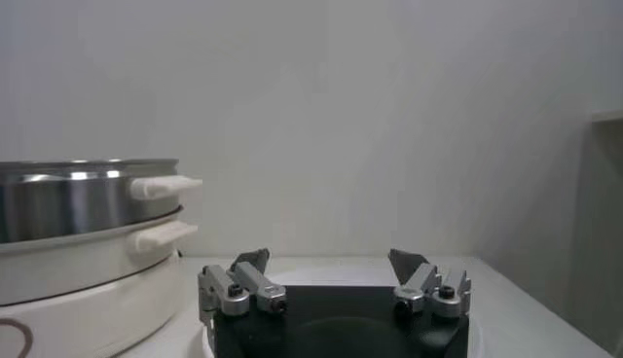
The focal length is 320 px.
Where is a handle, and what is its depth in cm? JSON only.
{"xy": [152, 188], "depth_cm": 35.8}
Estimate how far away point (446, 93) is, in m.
0.65
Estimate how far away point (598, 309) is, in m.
0.67
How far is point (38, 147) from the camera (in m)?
0.74
